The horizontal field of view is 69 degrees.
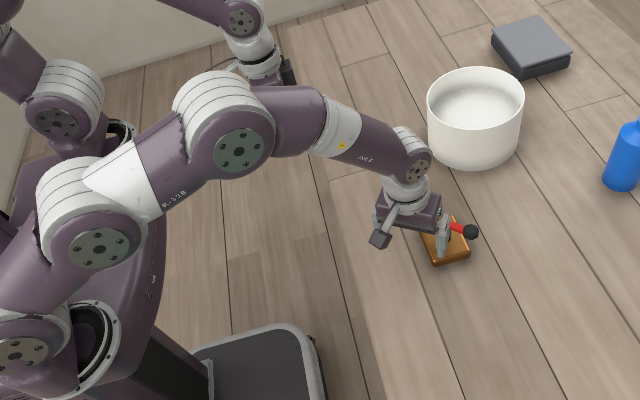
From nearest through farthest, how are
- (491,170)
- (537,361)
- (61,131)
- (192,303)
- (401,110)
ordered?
(61,131) → (537,361) → (491,170) → (401,110) → (192,303)

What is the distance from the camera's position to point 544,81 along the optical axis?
116.1 cm

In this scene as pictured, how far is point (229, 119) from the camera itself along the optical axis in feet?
1.401

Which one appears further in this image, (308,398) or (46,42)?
(46,42)

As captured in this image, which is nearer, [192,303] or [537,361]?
[537,361]

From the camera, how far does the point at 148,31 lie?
2.919 meters

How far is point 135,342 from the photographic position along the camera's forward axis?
63.1 cm

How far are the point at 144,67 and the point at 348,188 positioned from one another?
2.472m

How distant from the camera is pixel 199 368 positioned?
138.1 cm

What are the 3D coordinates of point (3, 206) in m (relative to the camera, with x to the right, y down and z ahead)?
(-1.693, 0.035, 2.499)

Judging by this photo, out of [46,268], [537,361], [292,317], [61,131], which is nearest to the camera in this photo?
[46,268]

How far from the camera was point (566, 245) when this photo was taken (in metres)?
0.892

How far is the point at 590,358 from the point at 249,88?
0.701 meters

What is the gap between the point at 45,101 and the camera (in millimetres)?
692

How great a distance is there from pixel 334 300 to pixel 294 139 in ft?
4.516

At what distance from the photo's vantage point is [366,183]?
1086 millimetres

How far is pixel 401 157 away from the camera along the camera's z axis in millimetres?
596

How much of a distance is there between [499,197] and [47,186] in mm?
838

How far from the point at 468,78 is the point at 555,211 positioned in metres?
0.360

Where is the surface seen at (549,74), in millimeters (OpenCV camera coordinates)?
(576, -315, 1172)

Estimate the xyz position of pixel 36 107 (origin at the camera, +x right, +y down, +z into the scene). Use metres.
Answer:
(-0.423, -0.138, 0.697)

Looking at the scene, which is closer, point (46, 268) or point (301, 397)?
point (46, 268)

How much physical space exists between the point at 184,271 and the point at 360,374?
882 millimetres
